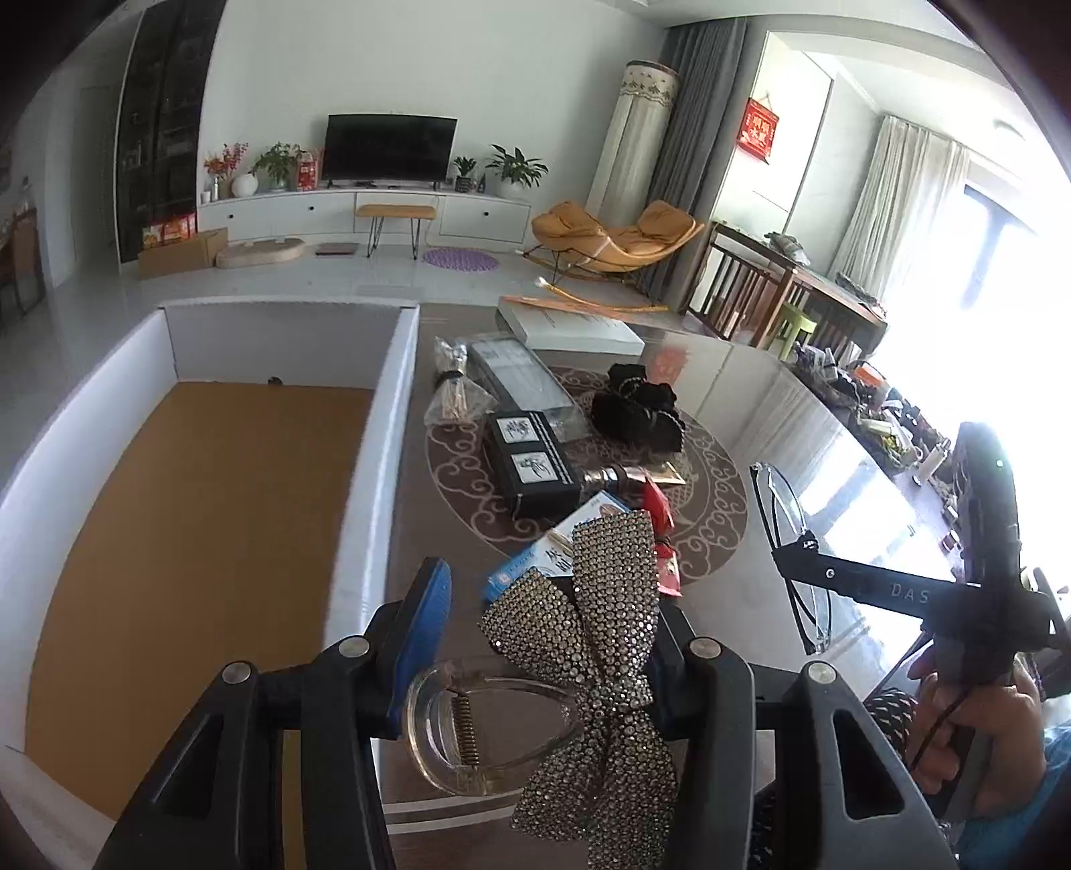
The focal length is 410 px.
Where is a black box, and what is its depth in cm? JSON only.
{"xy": [537, 481], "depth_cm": 32.8}
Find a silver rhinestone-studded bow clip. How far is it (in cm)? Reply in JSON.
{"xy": [604, 790], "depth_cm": 6.6}
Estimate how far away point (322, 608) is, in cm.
24.2
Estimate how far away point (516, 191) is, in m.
2.484
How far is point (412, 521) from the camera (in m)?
0.313
